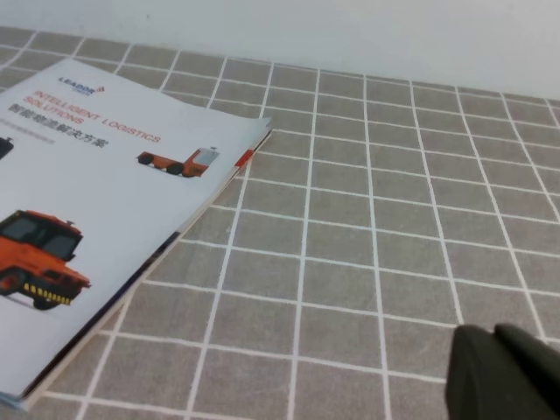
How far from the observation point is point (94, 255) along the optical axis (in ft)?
1.037

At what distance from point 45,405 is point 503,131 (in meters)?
0.449

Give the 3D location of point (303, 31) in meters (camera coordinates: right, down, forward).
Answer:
(0.033, -0.194, 0.535)

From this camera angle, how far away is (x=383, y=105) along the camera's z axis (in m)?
0.518

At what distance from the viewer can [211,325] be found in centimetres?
29.1

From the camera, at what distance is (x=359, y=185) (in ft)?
1.350

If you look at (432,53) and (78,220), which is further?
(432,53)

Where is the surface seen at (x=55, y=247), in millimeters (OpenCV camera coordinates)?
(-127, 13, 317)

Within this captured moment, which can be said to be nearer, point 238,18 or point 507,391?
point 507,391

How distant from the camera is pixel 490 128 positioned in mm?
509

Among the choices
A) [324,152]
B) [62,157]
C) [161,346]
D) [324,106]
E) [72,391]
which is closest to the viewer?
[72,391]

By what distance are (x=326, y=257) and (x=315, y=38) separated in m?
0.287

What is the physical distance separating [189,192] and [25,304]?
5.27 inches

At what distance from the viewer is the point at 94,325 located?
0.279 meters

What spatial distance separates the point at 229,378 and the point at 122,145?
0.217 m

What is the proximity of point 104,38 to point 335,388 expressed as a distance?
43.5cm

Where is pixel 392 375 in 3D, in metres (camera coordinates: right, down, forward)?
(0.064, 0.079, 0.282)

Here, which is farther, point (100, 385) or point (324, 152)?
point (324, 152)

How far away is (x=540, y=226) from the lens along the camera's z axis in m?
0.400

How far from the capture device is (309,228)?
0.365 meters

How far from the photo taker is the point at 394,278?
33.8 centimetres

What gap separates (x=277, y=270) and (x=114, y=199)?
0.122 m

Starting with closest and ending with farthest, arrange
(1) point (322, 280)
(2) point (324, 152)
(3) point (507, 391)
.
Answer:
(3) point (507, 391) < (1) point (322, 280) < (2) point (324, 152)
